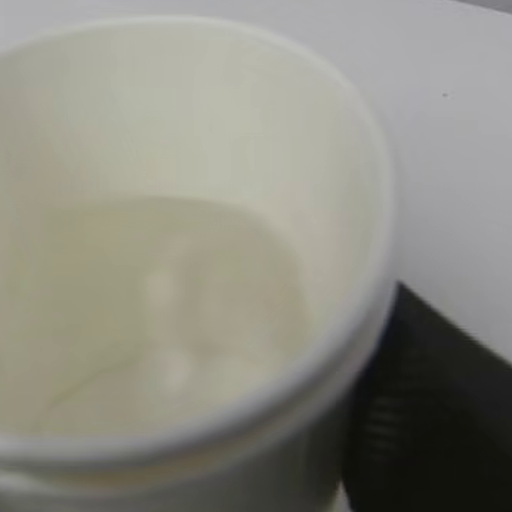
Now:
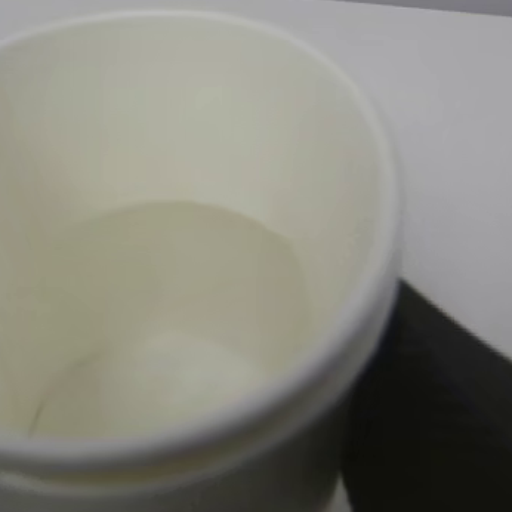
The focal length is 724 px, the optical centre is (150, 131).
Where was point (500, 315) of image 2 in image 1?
out of view
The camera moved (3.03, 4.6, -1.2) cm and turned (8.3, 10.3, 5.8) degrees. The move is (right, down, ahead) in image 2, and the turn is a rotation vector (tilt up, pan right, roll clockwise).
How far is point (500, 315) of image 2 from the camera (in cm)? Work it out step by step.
Match in image 1: out of view, so can't triangulate
Estimated depth ≈ 17.2 cm
